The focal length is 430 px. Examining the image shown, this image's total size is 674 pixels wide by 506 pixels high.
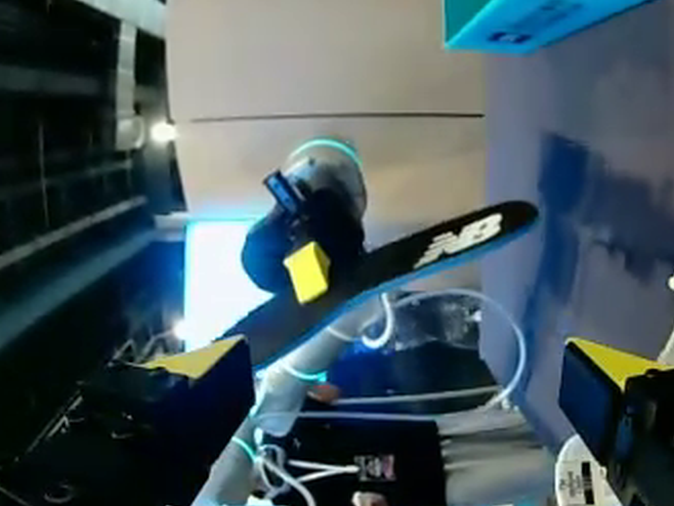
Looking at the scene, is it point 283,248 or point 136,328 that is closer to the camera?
point 283,248

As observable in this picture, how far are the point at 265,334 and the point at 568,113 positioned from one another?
1.577ft

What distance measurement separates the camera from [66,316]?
4736 mm

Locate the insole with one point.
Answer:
(408, 257)

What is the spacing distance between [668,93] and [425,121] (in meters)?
1.600

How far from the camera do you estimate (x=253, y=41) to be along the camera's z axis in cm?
167.4

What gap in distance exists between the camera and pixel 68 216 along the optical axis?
4.773 m

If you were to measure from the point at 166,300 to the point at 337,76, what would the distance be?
5.694 meters

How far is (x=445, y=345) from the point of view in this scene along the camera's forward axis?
230.3 cm

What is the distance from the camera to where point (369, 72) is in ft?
5.664

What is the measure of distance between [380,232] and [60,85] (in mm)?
4590

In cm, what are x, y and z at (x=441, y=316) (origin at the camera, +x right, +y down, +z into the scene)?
(55.8, 35.4, 229.0)

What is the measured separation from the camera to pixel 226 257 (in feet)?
6.361

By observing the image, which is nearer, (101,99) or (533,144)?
(533,144)

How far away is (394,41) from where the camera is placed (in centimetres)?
164.8

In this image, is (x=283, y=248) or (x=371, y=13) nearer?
(x=283, y=248)

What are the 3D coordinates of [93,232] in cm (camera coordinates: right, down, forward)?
(-334.2, -15.4, 522.1)

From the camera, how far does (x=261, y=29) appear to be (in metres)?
1.646
